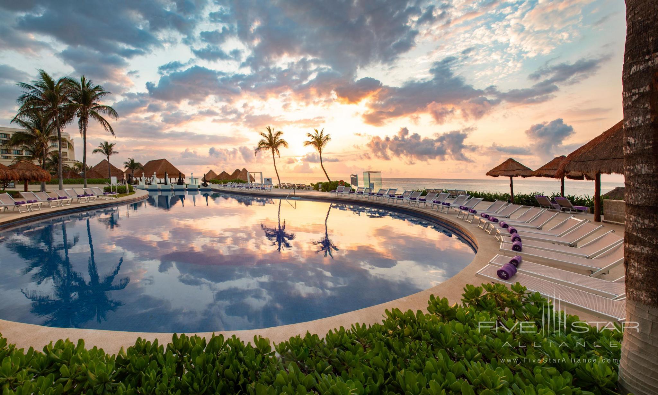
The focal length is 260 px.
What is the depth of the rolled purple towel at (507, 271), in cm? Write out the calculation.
Opposite edges: (499, 278), (514, 265)
Physical size ~ 29.1 cm
Size in the image = sqrt((514 - 499)**2 + (278 - 265)**2) = 20 px
Depth = focal length * physical size / size in the image = 260 * 29.1 / 20 = 378.3 cm
